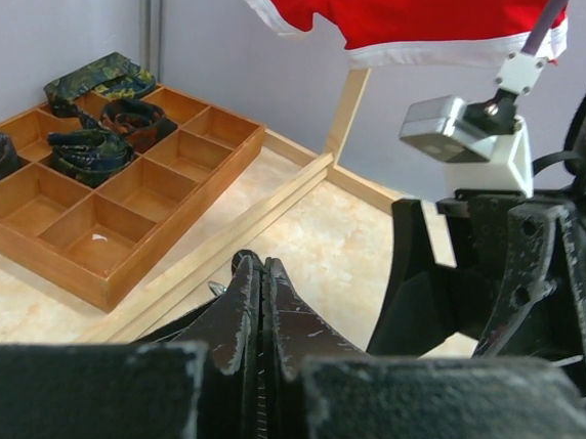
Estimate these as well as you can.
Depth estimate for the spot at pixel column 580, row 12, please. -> Measured from the camera, the spot at pixel column 580, row 12 is 54cm away.
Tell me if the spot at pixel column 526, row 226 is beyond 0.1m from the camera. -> yes
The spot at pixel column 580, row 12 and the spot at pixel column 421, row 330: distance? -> Straight-line distance, the spot at pixel column 580, row 12 to the spot at pixel column 421, row 330: 47cm.
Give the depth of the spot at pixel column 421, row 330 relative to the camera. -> The spot at pixel column 421, row 330 appears at a camera distance of 30cm.
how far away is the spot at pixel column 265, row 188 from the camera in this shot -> The camera sees the spot at pixel column 265, row 188 at a depth of 60cm.
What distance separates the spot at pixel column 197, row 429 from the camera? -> The camera is separated from the spot at pixel column 197, row 429 by 3cm.
